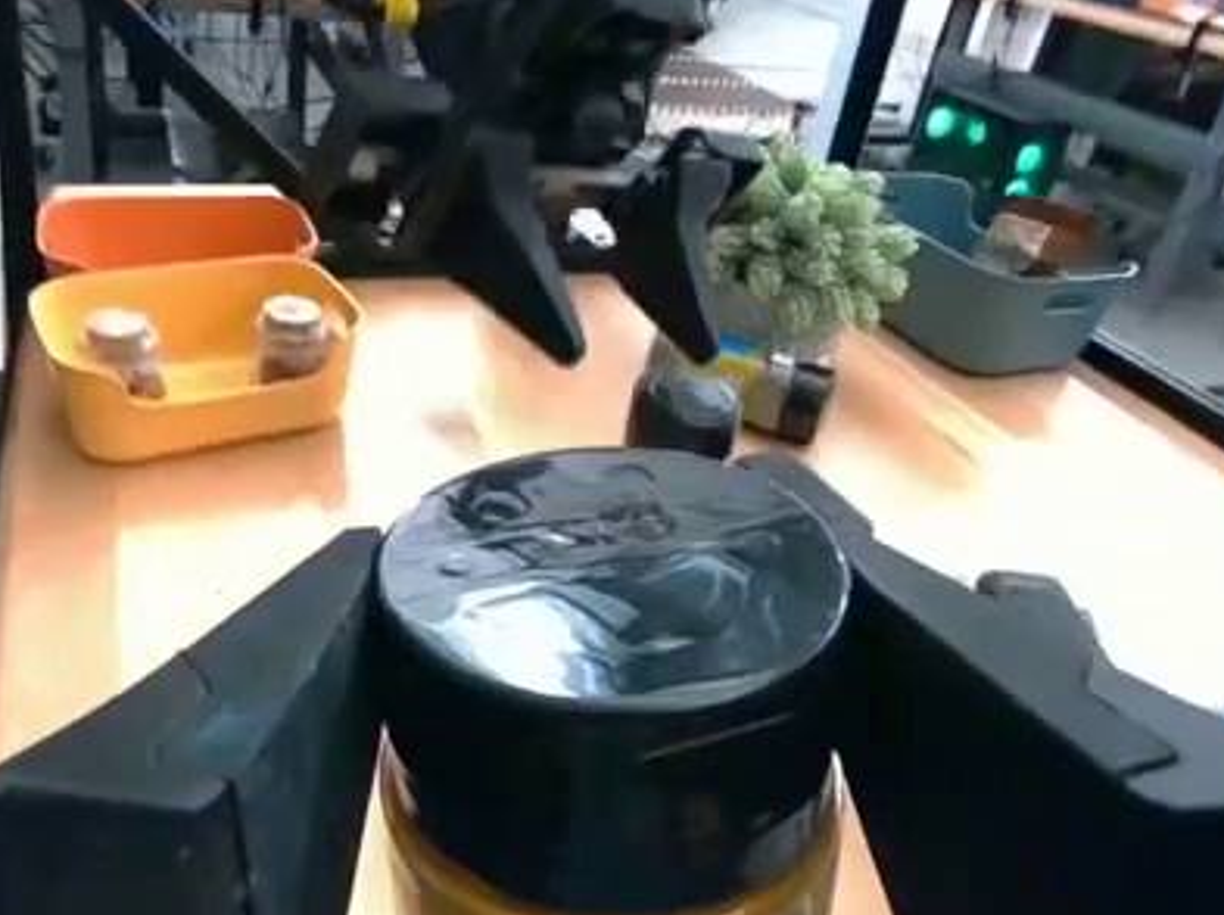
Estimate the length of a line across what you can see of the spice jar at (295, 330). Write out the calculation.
Actual span: about 4.2 cm
Endpoints: (295, 297), (295, 378)
Span in pixels = 378 - 297 = 81 px
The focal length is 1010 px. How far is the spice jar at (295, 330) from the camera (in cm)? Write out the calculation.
Depth = focal length * actual span / span in pixels = 1010 * 4.2 / 81 = 52.4 cm
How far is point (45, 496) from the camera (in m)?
0.47
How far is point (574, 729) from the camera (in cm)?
7.9
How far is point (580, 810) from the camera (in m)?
0.08
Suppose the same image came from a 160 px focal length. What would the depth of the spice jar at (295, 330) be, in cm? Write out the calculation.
Depth = focal length * actual span / span in pixels = 160 * 4.2 / 81 = 8.3 cm
